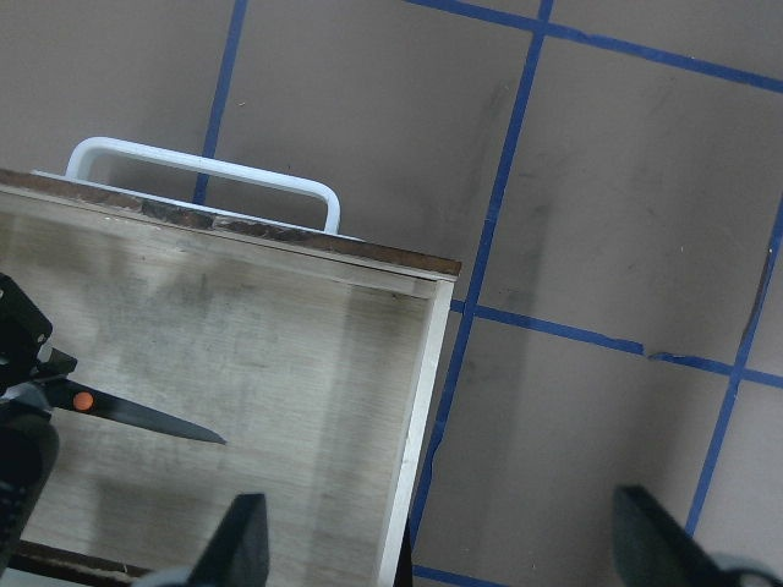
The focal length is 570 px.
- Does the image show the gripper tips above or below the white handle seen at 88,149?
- below
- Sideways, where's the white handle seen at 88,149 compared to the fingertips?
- 20 cm left
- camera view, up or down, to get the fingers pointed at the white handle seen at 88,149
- up
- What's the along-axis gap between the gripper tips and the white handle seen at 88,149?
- about 20 cm
